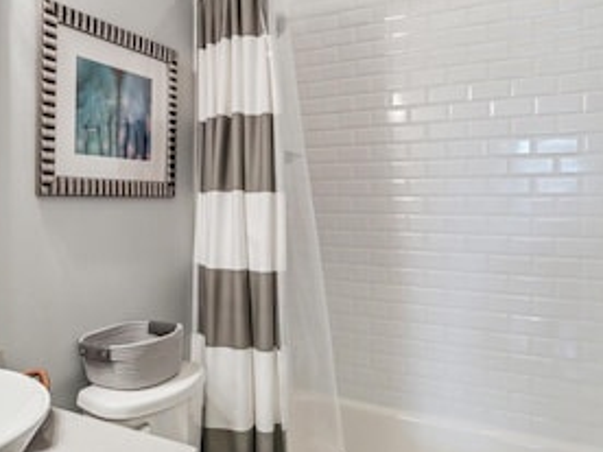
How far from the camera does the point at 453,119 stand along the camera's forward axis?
225 cm

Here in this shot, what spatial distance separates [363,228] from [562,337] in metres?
0.80

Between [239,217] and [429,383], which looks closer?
[239,217]

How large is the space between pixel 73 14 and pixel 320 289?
1158 mm

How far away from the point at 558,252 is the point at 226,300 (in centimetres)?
126

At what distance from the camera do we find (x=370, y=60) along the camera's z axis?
92.4 inches

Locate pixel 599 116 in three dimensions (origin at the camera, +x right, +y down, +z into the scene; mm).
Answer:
(1008, -399, 2105)

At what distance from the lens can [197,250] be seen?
5.75 ft

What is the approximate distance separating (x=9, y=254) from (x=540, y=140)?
190cm

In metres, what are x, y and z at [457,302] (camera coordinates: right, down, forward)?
(0.58, 0.29, 2.30)

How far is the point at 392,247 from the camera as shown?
2369 millimetres

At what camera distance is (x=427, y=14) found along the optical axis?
2263 millimetres

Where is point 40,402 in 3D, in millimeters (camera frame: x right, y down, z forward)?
(-371, 249, 691)

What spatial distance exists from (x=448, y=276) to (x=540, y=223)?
0.38m

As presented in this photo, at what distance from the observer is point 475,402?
230cm

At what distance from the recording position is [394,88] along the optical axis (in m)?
2.32

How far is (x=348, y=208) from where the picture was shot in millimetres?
2420

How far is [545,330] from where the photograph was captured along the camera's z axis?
2208 mm

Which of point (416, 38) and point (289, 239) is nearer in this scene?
point (289, 239)

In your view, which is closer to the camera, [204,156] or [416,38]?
[204,156]

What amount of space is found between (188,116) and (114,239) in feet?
1.91
